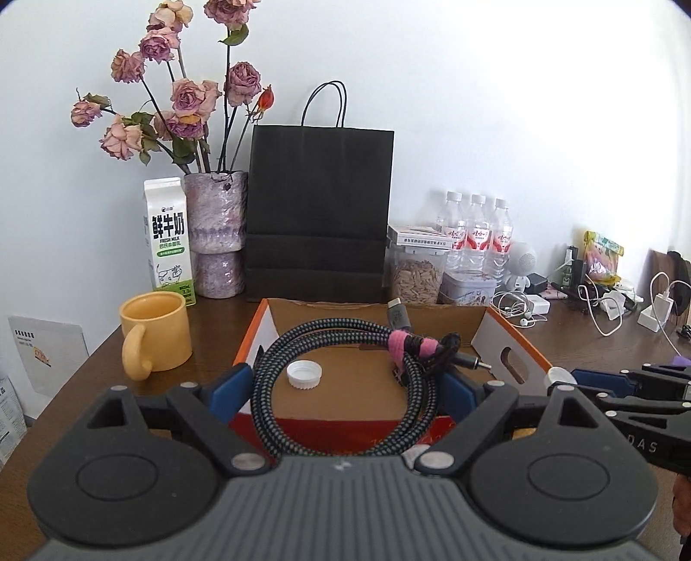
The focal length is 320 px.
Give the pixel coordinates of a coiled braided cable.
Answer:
[276,371]

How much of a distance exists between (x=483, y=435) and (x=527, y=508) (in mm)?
28

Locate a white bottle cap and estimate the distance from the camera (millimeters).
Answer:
(304, 374), 365 millimeters

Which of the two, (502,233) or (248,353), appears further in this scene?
(502,233)

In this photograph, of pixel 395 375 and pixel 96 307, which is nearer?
pixel 395 375

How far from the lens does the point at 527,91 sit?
59.4 centimetres

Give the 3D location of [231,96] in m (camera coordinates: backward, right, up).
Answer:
(-0.413, -0.173, 0.298)

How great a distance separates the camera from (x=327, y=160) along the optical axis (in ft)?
1.746

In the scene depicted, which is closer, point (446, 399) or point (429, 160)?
point (446, 399)

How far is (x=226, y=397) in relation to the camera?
116mm

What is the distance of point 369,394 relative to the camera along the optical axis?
1.182ft

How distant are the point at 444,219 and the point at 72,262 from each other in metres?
0.950

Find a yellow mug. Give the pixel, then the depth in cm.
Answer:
(155, 332), 33.9 cm

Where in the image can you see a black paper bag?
[319,216]

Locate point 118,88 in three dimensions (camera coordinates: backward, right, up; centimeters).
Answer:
(-50.8, -52.8, 46.9)

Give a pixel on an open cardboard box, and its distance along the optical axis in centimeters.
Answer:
(255, 332), 34.5 centimeters

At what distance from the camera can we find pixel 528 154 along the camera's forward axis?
2.135 feet

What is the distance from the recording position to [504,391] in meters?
0.090

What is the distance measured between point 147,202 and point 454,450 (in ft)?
1.808

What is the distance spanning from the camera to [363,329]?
0.162 m

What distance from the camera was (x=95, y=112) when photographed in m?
0.384

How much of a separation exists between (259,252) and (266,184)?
0.410 ft

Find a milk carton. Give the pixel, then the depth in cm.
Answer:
(168, 242), 49.1 cm
